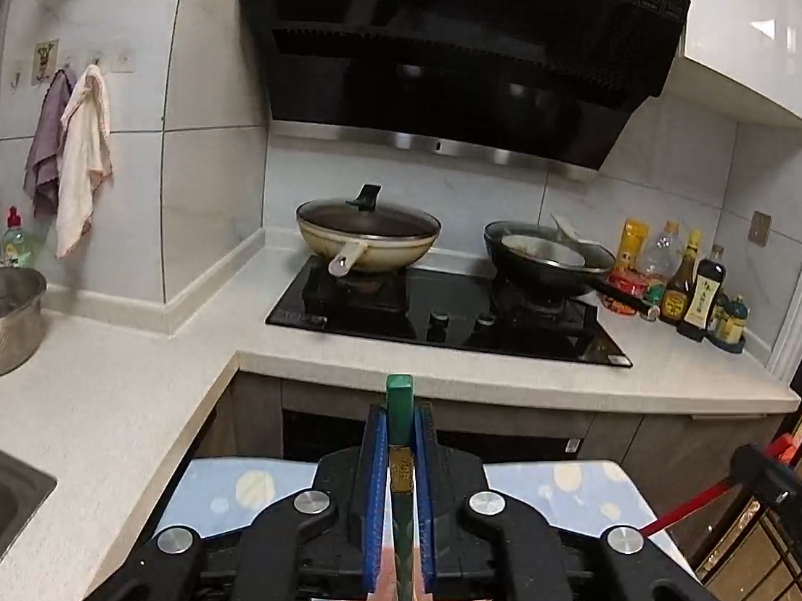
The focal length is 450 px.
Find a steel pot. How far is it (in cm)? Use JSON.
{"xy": [371, 235], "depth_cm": 86.6}
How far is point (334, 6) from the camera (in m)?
0.729
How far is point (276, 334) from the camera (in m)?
0.793
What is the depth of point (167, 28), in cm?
53.9
